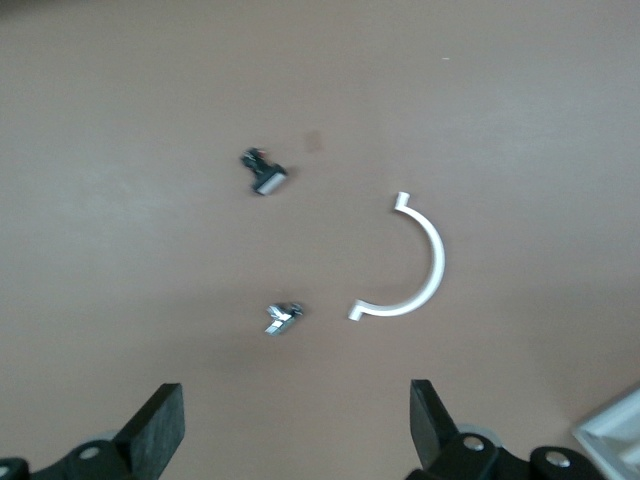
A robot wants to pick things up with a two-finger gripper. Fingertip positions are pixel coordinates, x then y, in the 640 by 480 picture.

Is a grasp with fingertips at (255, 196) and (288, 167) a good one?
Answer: Yes

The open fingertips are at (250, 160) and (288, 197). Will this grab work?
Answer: No

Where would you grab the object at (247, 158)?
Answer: [[246, 189], [286, 159]]

